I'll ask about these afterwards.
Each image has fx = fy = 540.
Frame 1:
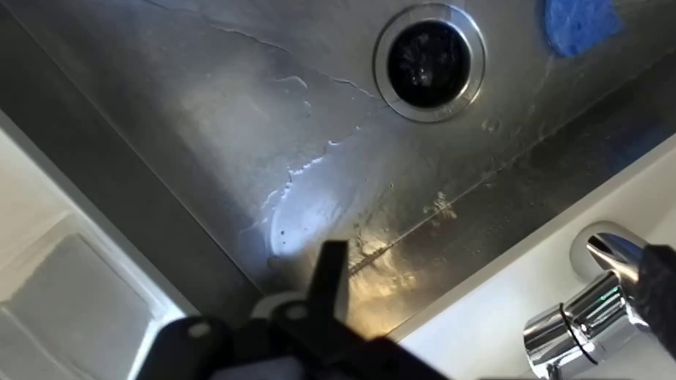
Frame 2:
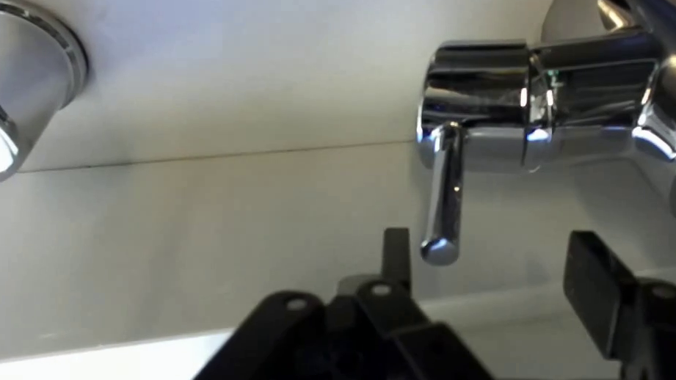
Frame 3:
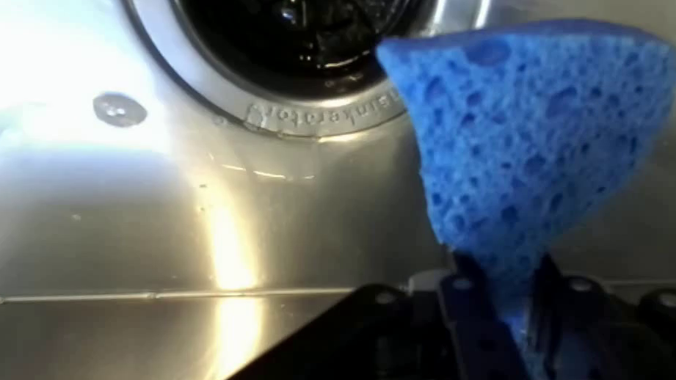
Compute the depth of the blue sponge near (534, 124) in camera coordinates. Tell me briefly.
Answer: The depth of the blue sponge near (534, 124) is 0.120 m.
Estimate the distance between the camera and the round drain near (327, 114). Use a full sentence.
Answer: The round drain near (327, 114) is at a depth of 0.209 m.
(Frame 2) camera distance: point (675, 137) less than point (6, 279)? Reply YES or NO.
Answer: YES.
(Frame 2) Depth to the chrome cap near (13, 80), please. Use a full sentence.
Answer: Seen from the camera, the chrome cap near (13, 80) lies at a depth of 0.185 m.
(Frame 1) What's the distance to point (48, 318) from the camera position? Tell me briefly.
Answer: Point (48, 318) has a depth from the camera of 0.308 m.
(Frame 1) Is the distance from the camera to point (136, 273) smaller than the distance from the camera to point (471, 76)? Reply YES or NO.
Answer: YES.
